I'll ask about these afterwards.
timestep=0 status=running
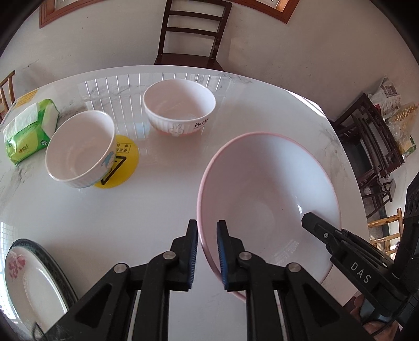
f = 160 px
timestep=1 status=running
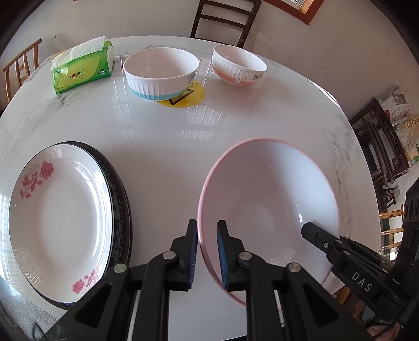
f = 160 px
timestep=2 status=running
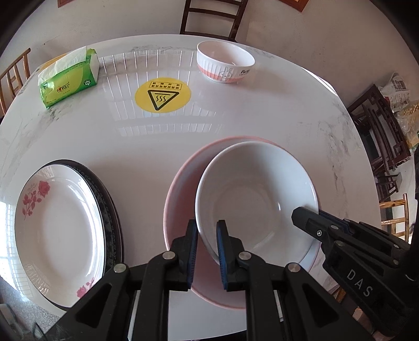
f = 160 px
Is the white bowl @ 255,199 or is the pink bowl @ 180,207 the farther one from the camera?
white bowl

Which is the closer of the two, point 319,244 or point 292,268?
point 292,268

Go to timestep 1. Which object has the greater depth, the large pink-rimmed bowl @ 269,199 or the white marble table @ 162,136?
white marble table

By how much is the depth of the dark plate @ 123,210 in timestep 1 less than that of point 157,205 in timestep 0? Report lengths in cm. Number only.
7.6

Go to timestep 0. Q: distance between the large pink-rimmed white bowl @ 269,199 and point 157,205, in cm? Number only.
14.7

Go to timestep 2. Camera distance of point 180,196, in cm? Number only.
13.1

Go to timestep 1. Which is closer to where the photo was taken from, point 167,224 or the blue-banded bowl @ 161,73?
point 167,224

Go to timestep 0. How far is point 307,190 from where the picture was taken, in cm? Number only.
15.9

